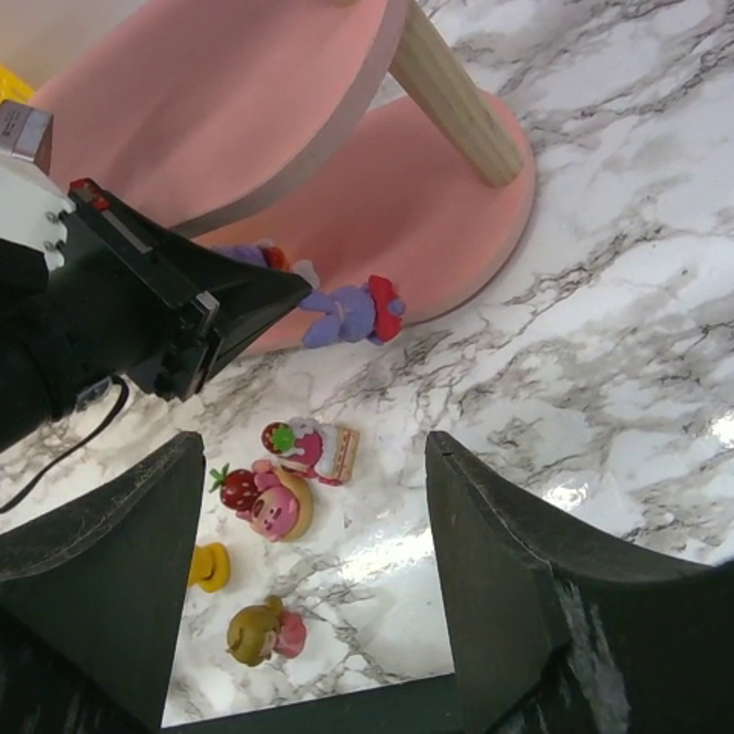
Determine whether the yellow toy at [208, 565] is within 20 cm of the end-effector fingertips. no
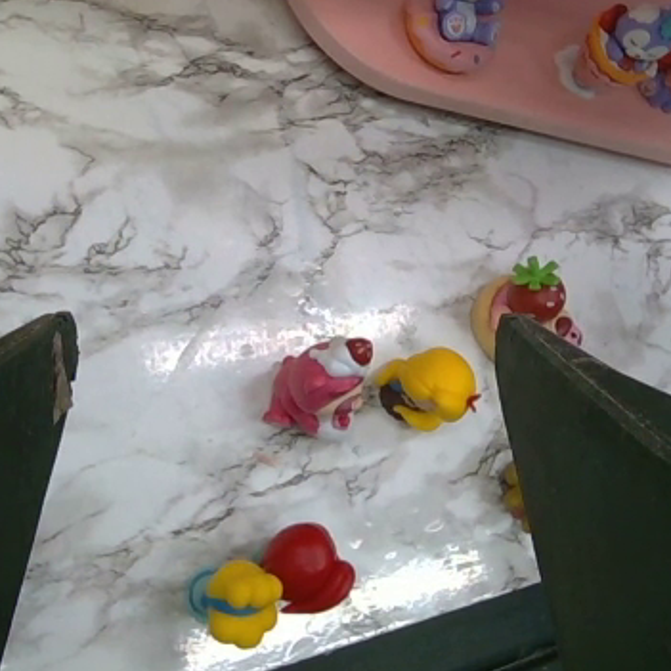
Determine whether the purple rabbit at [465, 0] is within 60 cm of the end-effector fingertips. yes
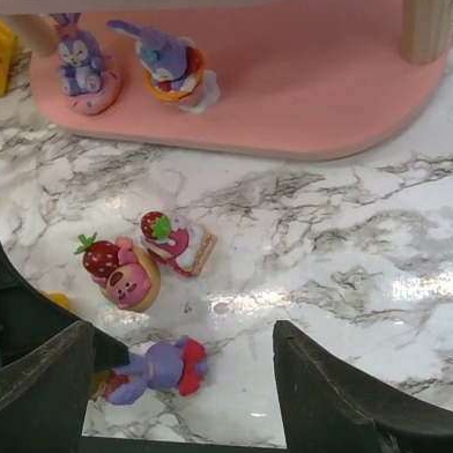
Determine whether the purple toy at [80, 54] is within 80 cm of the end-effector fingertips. yes
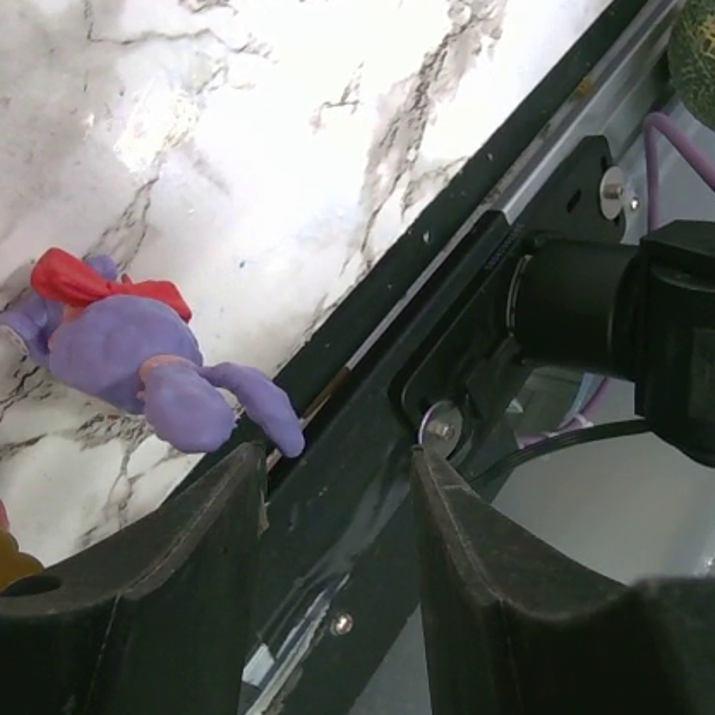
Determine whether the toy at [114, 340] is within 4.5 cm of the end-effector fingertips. no
